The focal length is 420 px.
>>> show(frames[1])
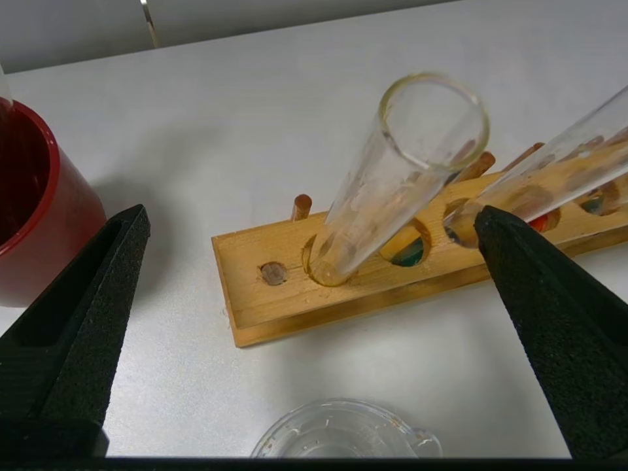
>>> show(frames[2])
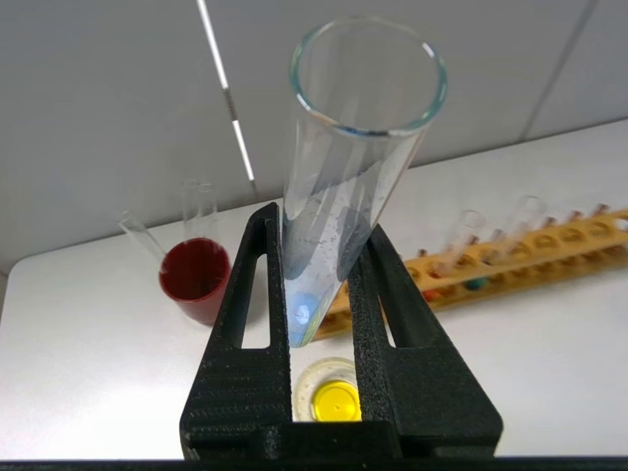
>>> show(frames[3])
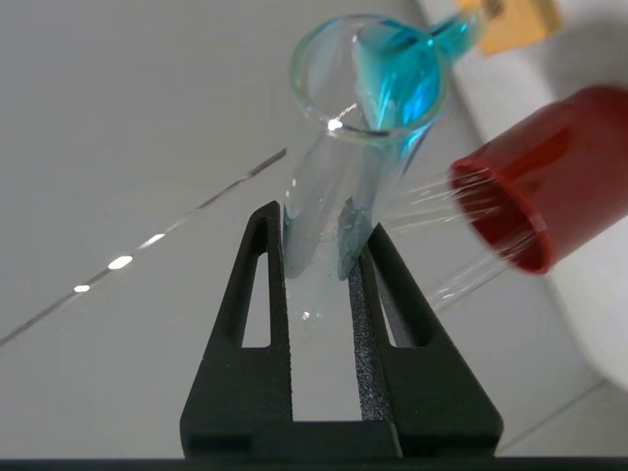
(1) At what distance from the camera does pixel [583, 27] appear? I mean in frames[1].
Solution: 35.6 centimeters
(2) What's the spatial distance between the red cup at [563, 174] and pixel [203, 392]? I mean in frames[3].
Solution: 22.2 centimeters
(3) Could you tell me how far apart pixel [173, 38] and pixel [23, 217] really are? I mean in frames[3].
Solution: 19.8 centimeters
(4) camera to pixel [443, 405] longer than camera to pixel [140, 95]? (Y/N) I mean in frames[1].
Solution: N
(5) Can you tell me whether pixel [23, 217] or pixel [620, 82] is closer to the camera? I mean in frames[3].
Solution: Pixel [620, 82]
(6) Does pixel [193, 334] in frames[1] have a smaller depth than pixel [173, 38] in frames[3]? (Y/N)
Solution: Y
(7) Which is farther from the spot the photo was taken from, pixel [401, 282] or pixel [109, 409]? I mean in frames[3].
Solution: Pixel [109, 409]
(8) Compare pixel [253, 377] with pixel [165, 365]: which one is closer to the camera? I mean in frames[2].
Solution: Pixel [253, 377]
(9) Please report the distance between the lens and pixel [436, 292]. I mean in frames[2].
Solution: 53.1 centimeters
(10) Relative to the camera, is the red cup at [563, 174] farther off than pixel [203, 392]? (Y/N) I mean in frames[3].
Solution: Y
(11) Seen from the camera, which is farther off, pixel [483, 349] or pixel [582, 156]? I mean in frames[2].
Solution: Pixel [582, 156]
